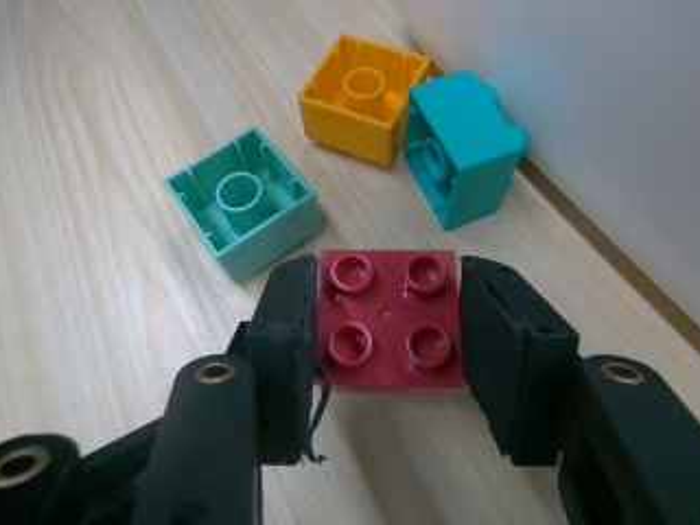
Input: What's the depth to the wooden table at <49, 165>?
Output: 16.9 cm.
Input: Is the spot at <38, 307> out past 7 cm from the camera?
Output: Yes.
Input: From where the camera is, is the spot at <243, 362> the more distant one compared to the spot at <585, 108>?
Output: No.
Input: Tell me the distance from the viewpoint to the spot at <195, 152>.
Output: 16.8 cm.
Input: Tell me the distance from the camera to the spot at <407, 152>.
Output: 15.5 cm.
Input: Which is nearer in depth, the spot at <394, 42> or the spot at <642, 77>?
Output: The spot at <642, 77>.
